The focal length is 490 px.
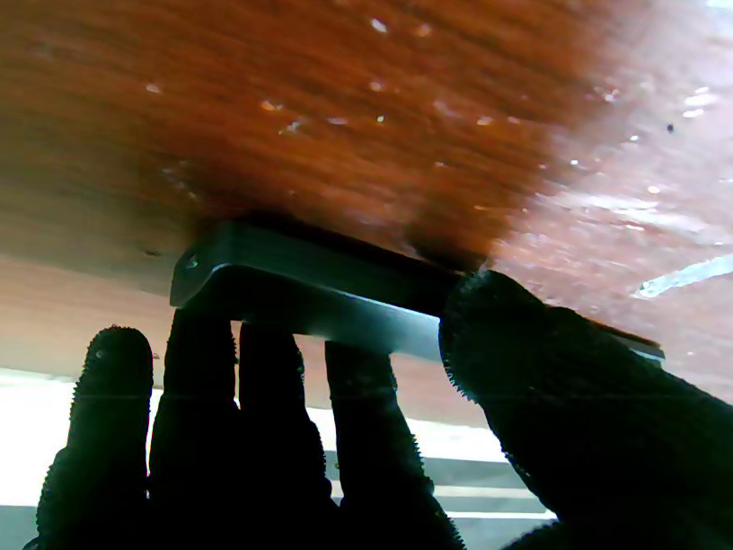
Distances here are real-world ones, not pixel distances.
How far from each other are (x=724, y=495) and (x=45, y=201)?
0.114 m

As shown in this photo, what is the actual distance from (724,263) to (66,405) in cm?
40.7

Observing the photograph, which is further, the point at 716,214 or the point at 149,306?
the point at 149,306

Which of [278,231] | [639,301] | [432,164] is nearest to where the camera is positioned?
[432,164]

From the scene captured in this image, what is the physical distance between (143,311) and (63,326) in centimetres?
6.1

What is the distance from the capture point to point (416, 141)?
0.071 m

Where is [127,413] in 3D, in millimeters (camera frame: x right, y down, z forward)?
(-50, 29, 97)

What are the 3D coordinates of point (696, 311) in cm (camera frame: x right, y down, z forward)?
(8.3, 0.9, 13.5)

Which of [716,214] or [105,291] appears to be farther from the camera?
[105,291]

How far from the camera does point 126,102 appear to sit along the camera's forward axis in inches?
2.52

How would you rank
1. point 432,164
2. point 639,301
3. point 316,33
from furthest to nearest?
1. point 639,301
2. point 432,164
3. point 316,33

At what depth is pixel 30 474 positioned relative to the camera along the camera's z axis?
0.332 m

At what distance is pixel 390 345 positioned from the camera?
0.115 metres

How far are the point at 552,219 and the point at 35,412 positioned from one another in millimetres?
399

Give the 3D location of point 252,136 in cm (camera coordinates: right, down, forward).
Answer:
(-1.7, -2.0, 7.1)

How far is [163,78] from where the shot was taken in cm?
6.0

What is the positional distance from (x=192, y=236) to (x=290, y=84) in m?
0.055

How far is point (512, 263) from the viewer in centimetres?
11.0

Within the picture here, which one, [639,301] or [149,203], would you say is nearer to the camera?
[149,203]

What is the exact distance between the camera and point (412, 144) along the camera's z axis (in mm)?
72

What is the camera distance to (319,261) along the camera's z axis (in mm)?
90

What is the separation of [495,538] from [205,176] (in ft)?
1.708

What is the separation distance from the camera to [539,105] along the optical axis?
0.064 meters
